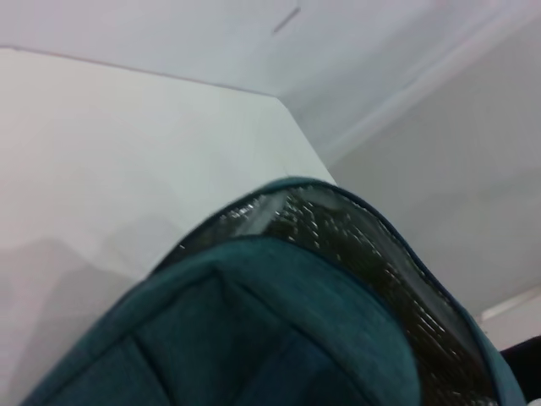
[request] Which of the spot at [387, 13] or the spot at [91, 18] is the shorter distance from the camera? Reply in plain English.
[reply] The spot at [91, 18], by the look of it.
[request] How far off is the spot at [201, 200] from whoever took this picture? Round it. Reply in plain English.
[reply] Somewhere near 0.51 metres.
[request] Where along the depth axis is the spot at [194, 211], counting from the camera? Round it. Reply in plain English.
[reply] I'd say 0.49 metres.
